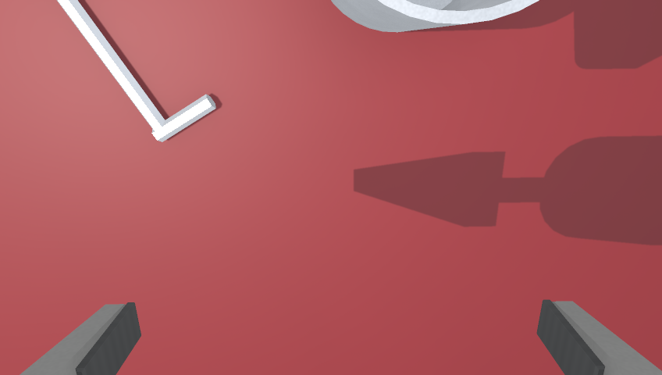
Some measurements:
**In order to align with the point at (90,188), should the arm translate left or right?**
left

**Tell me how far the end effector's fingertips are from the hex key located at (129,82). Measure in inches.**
6.3

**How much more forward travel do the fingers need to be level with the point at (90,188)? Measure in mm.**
122

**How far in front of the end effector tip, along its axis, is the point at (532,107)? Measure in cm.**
12.7

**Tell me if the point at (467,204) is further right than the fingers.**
Yes.

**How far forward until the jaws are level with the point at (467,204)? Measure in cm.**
12.6

